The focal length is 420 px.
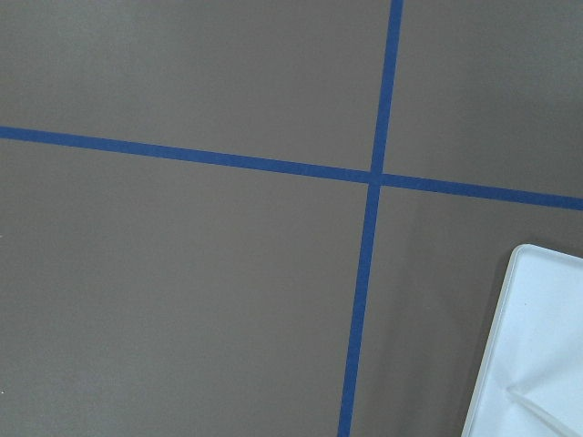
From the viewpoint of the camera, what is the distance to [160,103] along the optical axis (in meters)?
0.35

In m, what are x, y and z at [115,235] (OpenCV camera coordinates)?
(-0.147, 0.012, 0.352)

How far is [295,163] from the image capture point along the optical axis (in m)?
0.35

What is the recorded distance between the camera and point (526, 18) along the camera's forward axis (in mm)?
347

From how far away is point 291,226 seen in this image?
348 millimetres

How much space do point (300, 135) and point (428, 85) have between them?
113mm

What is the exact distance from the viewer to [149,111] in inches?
13.91

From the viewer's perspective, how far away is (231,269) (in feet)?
1.15

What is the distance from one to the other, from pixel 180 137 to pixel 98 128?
0.07 meters

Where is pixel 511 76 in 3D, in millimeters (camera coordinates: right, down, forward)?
(180, -119, 347)

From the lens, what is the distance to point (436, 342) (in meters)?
0.34

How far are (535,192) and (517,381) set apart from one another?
154mm

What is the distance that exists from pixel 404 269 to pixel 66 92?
31.8cm

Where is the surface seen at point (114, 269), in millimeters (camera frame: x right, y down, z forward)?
(-147, 41, 351)

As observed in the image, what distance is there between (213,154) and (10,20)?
21.0 cm

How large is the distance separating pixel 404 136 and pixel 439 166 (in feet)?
0.12

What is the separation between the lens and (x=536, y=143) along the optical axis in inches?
13.58

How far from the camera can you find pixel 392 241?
346 millimetres
